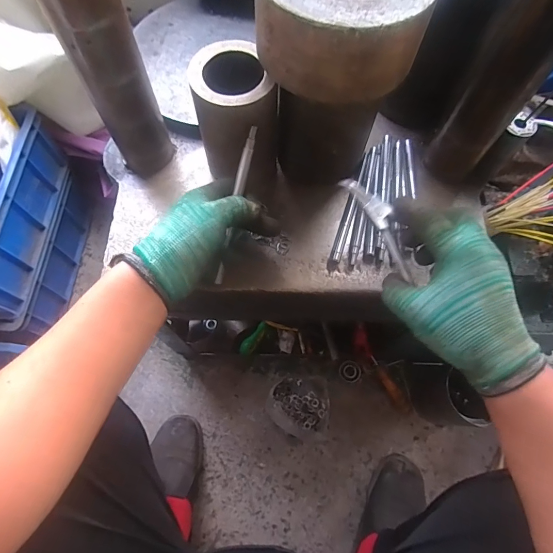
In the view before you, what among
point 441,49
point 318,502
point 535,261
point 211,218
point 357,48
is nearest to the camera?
point 357,48

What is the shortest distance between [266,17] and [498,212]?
42.0 cm

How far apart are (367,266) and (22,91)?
2.329ft

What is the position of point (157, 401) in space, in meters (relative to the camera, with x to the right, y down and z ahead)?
(-0.254, 0.266, 0.780)

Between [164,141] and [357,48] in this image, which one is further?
[164,141]

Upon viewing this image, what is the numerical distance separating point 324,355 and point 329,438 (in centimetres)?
17.1

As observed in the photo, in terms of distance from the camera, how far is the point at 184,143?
0.490 meters

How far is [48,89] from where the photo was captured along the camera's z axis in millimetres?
680

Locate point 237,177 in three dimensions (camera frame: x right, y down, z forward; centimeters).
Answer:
(-4.0, -10.1, 37.3)

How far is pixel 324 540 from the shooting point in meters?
0.704

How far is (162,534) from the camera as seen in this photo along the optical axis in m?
0.394

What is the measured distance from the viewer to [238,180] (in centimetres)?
37.4

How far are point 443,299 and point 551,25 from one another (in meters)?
0.248

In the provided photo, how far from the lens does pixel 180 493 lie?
0.667 meters

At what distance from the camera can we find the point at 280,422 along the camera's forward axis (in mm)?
736

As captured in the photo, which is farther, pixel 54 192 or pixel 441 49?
pixel 54 192

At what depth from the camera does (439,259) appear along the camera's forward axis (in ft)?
0.960

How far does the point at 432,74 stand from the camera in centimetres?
44.9

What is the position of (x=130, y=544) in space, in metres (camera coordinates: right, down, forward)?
(-0.148, 0.272, 0.371)

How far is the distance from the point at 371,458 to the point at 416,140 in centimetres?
61.9

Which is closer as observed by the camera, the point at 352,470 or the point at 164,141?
the point at 164,141

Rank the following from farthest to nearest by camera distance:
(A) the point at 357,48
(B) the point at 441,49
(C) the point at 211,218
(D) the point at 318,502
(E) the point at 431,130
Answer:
(D) the point at 318,502 > (E) the point at 431,130 > (B) the point at 441,49 > (C) the point at 211,218 > (A) the point at 357,48

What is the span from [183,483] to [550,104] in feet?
2.868
